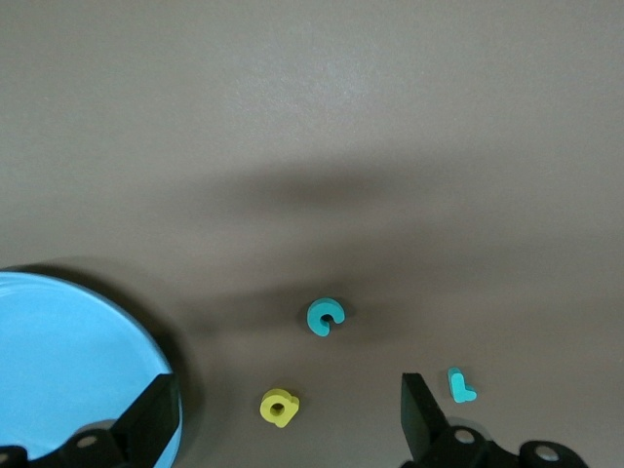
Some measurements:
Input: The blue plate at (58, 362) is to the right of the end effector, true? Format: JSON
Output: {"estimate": false}
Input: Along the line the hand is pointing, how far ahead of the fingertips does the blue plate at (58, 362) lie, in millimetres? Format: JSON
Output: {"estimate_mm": 98}
